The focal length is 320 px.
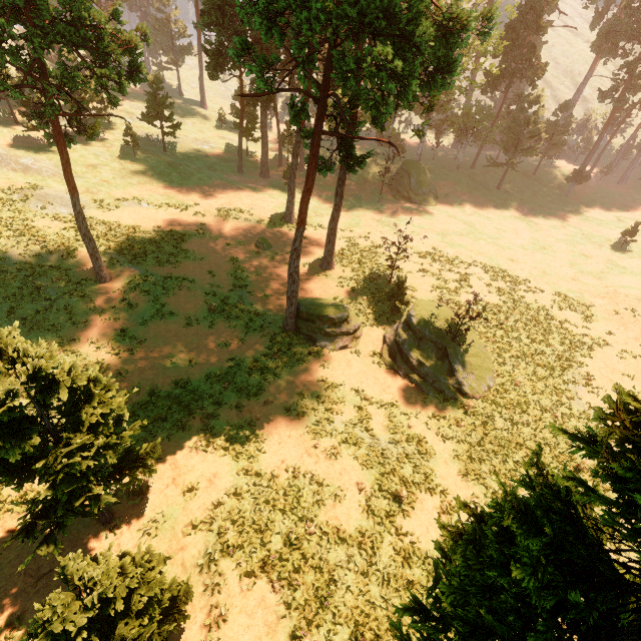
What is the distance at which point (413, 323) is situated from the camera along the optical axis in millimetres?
21297

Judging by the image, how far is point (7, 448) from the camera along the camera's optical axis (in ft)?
25.7

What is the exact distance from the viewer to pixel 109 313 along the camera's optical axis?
21250mm

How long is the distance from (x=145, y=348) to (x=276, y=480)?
1167 cm

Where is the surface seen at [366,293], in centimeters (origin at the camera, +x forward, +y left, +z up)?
(2830, -402, 234)

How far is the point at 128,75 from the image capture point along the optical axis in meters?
16.5

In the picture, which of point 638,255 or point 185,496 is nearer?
point 185,496

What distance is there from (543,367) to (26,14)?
35.3 meters

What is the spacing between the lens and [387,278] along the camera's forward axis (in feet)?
99.9

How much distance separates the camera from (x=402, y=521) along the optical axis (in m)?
14.1

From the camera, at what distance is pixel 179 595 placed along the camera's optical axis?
30.8 ft

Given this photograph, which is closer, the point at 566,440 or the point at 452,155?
the point at 566,440

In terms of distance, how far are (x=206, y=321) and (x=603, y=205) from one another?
6805 cm

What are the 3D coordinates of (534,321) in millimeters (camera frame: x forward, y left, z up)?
(27844, -18577, -44)

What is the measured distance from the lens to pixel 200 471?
47.0 ft

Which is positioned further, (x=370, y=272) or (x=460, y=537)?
(x=370, y=272)

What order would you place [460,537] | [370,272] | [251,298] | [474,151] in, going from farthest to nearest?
[474,151] → [370,272] → [251,298] → [460,537]

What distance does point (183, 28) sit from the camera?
64.0m

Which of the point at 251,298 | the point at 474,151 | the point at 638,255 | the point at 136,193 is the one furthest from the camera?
the point at 474,151

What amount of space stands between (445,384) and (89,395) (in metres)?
18.6

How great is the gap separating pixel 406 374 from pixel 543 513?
16585mm

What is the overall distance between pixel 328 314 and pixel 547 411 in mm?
15282

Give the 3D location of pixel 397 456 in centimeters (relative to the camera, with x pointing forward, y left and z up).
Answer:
(1655, -396, -701)
